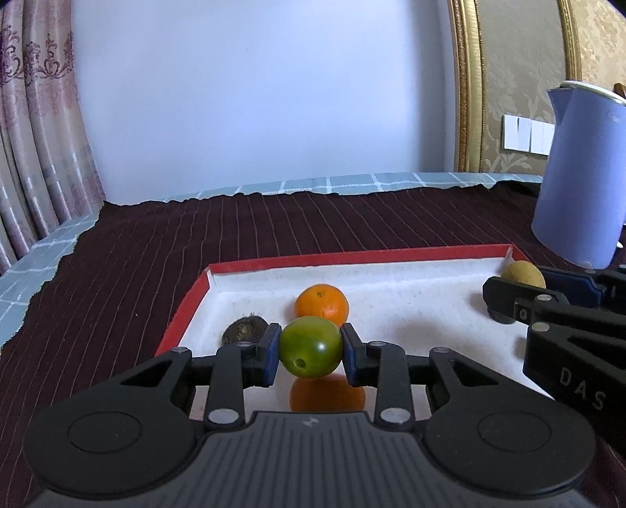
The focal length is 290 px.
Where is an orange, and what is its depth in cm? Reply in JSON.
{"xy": [321, 301], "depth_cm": 21.7}
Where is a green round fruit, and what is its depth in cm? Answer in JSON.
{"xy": [310, 345], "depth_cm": 12.4}
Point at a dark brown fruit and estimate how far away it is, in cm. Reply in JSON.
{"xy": [245, 331], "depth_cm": 20.9}
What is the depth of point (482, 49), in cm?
45.7
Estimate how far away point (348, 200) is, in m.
0.451
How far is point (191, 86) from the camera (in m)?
0.695
